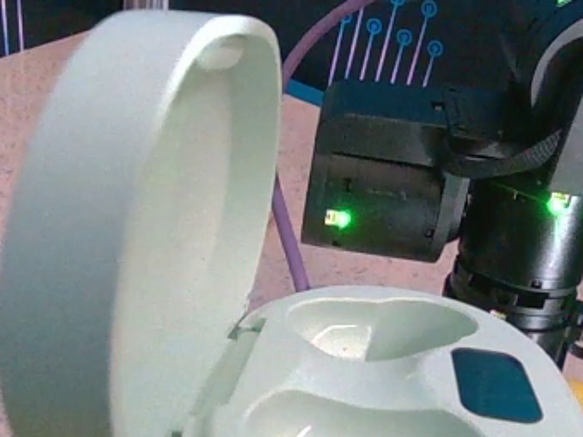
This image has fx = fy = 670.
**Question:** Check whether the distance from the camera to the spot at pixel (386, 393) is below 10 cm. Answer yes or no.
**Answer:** Yes.

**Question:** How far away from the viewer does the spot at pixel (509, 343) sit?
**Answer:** Around 8.3 cm.

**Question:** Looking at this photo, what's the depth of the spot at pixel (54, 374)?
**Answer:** Around 5.5 cm.

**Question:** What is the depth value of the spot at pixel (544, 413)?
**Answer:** Around 6.9 cm.

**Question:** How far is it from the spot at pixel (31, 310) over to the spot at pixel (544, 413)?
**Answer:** Around 5.0 cm.

